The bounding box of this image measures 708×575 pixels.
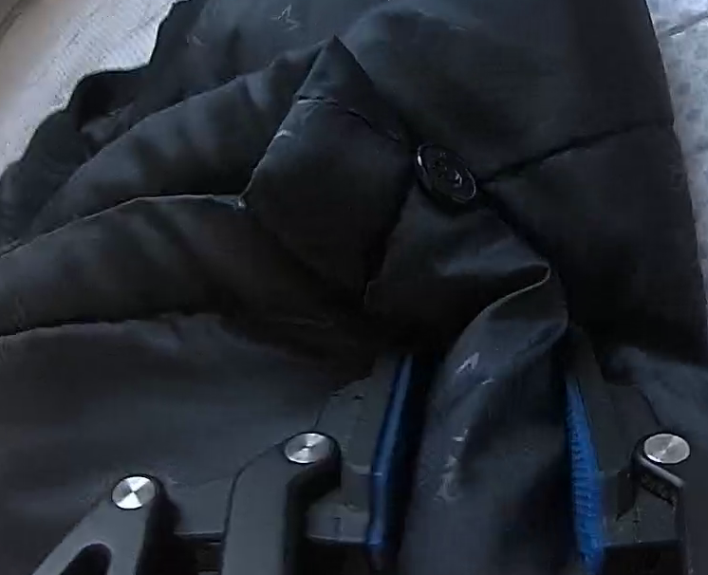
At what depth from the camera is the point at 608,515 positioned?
0.227 ft

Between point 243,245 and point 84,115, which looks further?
point 84,115

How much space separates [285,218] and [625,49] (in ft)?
0.253

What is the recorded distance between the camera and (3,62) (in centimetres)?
76.4

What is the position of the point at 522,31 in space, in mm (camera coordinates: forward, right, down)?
(102, 32, -50)

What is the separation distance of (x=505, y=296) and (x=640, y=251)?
2.8 centimetres

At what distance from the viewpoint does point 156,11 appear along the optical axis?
0.373 m

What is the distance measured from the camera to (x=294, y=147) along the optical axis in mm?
111

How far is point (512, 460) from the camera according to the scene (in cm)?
8.9

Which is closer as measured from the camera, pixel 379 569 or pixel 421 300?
pixel 379 569

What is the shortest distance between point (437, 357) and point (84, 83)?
334 millimetres

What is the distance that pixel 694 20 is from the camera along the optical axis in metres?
0.120

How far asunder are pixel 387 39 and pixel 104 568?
108mm

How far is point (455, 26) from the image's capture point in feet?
0.347

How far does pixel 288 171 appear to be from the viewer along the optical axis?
4.43 inches

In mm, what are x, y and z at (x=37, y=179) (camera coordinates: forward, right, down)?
(329, -205, -58)

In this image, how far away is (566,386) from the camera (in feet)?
0.314

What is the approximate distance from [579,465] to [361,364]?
5.7 centimetres

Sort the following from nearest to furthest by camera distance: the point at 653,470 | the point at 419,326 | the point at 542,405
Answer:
the point at 653,470, the point at 542,405, the point at 419,326

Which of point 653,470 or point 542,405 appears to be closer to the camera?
point 653,470

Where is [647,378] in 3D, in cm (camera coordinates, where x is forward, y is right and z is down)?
(10.1, 5.5, 1.9)

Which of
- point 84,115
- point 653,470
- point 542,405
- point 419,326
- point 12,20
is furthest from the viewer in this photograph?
point 12,20

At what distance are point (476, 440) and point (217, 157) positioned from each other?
10.1cm
